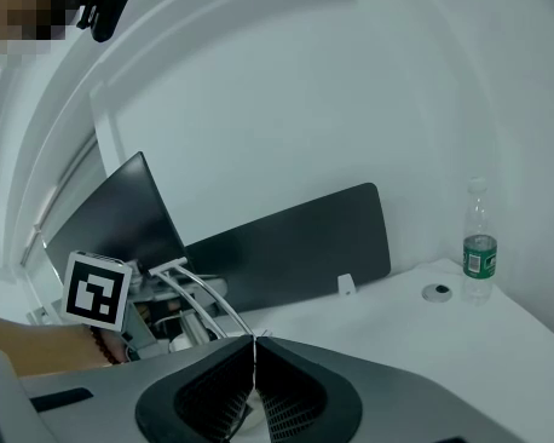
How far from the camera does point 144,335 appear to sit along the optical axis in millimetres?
140

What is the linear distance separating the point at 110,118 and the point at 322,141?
0.710 metres

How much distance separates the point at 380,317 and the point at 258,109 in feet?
1.804

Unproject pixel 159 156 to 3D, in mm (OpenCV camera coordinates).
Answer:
(-350, -206, 479)

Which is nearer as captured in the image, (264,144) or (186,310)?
(186,310)

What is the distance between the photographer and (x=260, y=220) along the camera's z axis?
42.5cm

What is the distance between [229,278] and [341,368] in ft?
1.441

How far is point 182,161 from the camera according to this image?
0.476 meters

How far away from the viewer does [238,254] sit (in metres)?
0.444

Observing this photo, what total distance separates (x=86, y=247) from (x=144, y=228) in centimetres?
22.9

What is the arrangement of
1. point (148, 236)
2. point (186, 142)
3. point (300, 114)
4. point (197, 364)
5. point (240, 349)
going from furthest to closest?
1. point (186, 142)
2. point (300, 114)
3. point (148, 236)
4. point (240, 349)
5. point (197, 364)

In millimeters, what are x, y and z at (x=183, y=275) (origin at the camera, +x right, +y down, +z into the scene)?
(-123, 70, 214)

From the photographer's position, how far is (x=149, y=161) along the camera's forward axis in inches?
19.10

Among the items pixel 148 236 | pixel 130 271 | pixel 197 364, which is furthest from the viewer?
pixel 148 236

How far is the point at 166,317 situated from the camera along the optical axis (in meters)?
0.163

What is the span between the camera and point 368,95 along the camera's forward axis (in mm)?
401

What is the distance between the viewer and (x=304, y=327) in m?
0.366

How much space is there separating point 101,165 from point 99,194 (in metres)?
0.710

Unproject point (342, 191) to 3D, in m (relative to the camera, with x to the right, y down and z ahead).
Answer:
(0.145, -0.066, 0.397)

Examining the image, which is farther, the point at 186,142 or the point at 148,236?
the point at 186,142

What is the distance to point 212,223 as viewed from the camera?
49.6 cm

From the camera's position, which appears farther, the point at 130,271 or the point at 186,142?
the point at 186,142

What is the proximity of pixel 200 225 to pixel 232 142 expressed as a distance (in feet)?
0.816
